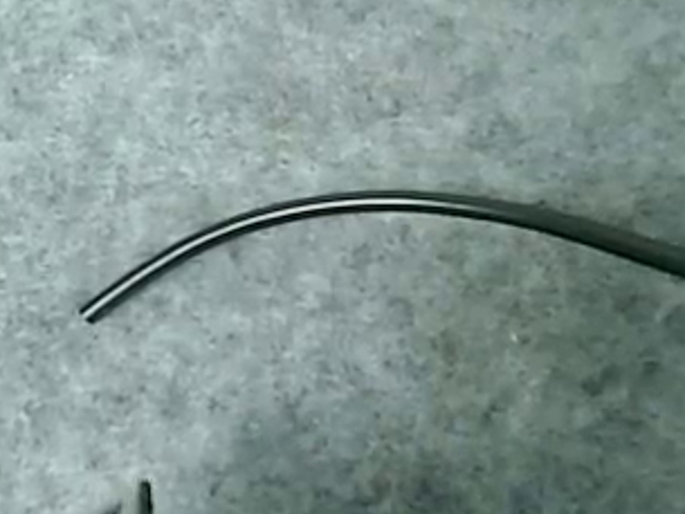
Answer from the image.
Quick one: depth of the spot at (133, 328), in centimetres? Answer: 15.8 centimetres.
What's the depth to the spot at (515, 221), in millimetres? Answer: 161 millimetres.
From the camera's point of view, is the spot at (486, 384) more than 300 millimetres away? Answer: No.
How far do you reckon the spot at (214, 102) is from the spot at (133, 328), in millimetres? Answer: 41 millimetres.
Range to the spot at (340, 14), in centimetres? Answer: 17.6 centimetres.
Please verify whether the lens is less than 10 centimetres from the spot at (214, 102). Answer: No.
